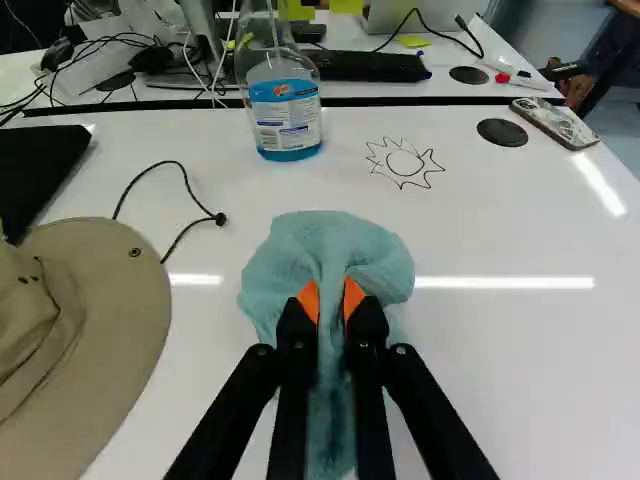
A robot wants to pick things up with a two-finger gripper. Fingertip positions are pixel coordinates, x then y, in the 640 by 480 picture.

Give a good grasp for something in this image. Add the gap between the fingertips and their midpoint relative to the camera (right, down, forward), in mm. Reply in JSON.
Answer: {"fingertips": [[200, 226], [217, 209]], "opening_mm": 34, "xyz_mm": [-164, -42, 328]}

